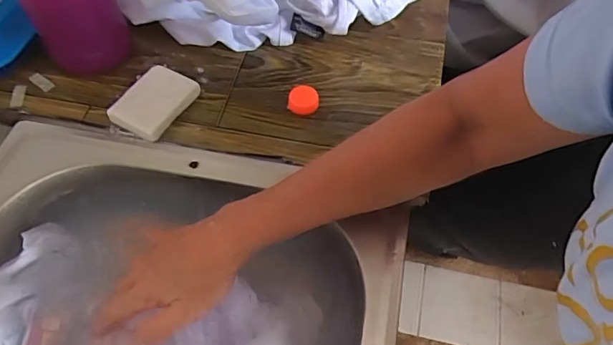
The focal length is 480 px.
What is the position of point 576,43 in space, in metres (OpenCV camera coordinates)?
(0.145, -0.070, 0.257)

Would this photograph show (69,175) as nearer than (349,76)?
Yes

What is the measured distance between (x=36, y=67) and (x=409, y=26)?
1.425 ft

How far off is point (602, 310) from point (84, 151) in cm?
44.3

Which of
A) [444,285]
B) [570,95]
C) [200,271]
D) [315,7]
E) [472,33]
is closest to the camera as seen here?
[570,95]

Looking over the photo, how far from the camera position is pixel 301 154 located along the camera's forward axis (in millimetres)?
468

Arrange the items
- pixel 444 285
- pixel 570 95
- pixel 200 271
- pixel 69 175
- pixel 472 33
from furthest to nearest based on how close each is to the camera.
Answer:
pixel 444 285
pixel 472 33
pixel 69 175
pixel 200 271
pixel 570 95

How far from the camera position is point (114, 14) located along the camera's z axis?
504 millimetres

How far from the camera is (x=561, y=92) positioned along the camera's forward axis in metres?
0.265

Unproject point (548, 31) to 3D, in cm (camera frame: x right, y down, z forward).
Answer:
(14.3, -8.3, 28.1)

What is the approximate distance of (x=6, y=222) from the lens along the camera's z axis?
44.3cm

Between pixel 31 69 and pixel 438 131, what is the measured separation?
44.9 centimetres

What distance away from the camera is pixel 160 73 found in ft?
1.641

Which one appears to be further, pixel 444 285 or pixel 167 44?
pixel 444 285

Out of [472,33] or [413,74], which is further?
[472,33]

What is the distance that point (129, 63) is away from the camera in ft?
1.768

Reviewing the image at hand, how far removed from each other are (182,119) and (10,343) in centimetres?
25.2

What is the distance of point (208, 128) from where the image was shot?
48.6 cm

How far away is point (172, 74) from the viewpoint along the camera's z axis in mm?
498

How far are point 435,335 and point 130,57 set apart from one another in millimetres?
985

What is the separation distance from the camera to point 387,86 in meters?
0.524

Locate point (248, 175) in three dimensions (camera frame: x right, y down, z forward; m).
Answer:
(-0.055, 0.002, 0.455)

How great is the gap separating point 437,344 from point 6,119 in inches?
40.93
